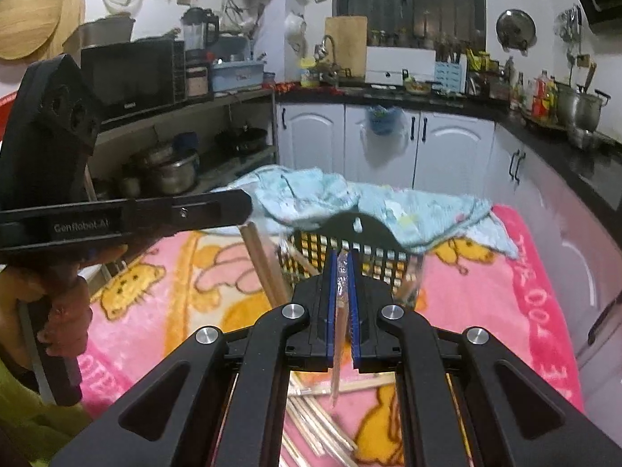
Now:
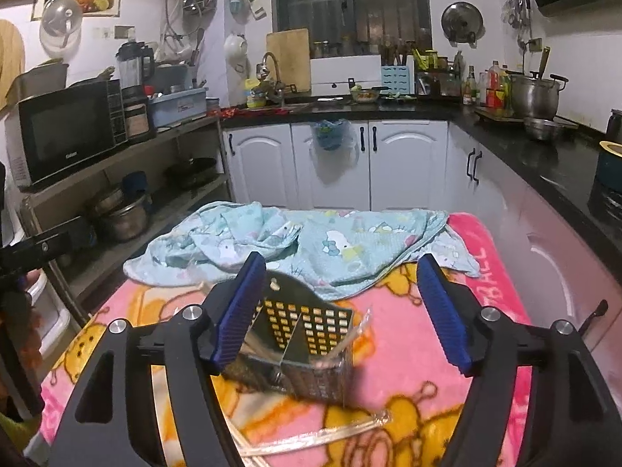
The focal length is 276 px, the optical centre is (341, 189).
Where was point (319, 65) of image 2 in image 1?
[375, 53]
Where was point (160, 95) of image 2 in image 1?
[220, 61]
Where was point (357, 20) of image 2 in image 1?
[415, 15]
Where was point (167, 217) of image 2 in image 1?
[215, 177]
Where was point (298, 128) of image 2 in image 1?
[352, 110]
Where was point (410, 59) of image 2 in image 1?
[463, 58]
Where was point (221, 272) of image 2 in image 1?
[281, 226]
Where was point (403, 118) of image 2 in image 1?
[453, 114]
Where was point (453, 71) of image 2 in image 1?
[503, 75]
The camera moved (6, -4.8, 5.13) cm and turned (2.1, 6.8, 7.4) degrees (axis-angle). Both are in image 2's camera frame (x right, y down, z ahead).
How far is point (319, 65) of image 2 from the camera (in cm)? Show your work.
Same point in image 1: (375, 53)
Lens distortion: too large to triangulate
Estimated depth ≈ 179.9 cm
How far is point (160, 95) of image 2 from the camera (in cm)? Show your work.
Same point in image 1: (220, 61)
Lens distortion: too large to triangulate
Estimated depth ≈ 105.0 cm
